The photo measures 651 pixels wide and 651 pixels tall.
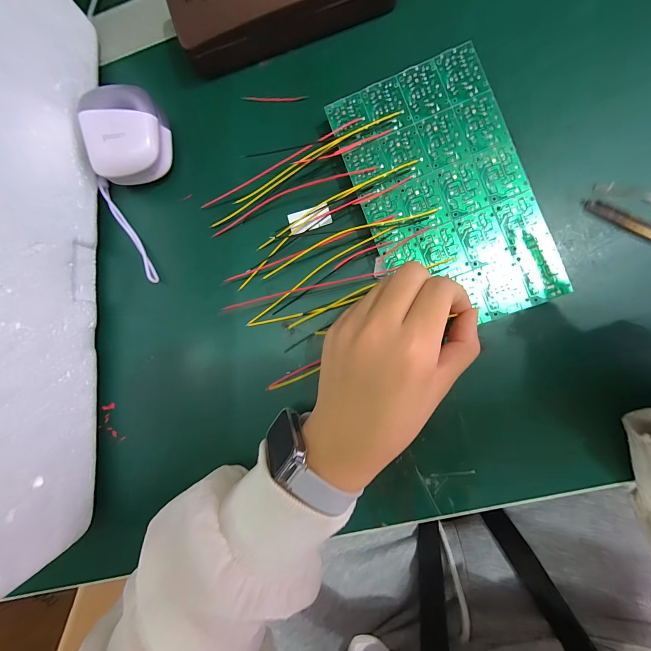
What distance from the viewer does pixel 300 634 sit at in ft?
1.039

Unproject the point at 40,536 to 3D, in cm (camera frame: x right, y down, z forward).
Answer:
(-18.1, 13.4, 19.4)

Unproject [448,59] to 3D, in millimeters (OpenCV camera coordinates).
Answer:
(81, -174, 200)

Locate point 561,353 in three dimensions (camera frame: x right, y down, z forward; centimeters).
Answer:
(15.9, 1.9, 20.7)

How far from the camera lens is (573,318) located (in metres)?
0.206

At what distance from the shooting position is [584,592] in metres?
0.282

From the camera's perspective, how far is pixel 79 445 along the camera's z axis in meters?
0.219

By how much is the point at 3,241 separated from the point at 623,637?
54.4cm

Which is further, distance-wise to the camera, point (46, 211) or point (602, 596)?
point (602, 596)

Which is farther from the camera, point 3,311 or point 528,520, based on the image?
point 528,520

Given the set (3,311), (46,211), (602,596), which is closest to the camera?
(3,311)

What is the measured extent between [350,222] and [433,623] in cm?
36.1

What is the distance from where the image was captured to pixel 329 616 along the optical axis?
12.36 inches

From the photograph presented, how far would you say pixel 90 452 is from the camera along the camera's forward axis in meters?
0.229

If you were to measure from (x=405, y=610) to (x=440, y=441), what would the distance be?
23.2 cm

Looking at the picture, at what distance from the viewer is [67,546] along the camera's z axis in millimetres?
216

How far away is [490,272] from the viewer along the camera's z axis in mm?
198

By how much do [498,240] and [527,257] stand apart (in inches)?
0.82

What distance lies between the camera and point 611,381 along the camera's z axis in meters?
0.203

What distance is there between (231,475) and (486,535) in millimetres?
291

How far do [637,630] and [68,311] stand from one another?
52.3cm

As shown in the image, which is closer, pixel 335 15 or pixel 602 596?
pixel 335 15

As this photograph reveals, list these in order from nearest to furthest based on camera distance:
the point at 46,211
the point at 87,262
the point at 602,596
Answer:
the point at 46,211 → the point at 87,262 → the point at 602,596
